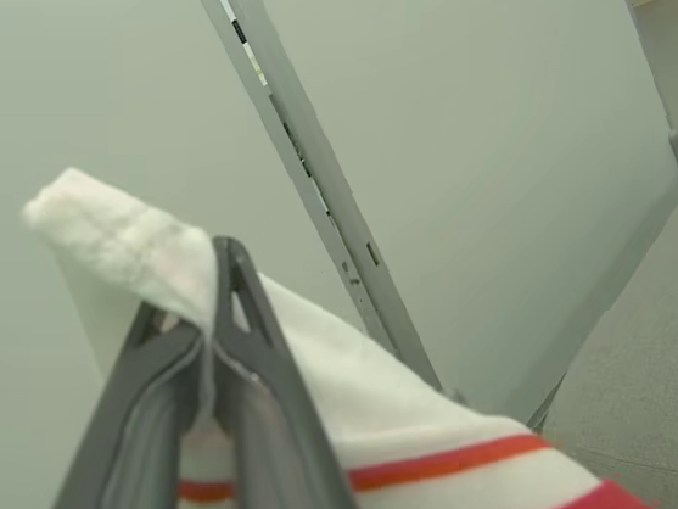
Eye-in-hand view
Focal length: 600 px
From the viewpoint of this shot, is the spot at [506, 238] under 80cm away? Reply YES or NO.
NO
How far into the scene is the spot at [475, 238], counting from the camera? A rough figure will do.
101cm or so.
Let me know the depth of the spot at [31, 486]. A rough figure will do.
Approximately 55cm.
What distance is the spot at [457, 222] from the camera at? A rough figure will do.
Approximately 99cm.
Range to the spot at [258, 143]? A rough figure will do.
76cm or so.
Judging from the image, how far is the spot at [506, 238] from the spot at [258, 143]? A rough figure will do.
Estimated: 49cm.
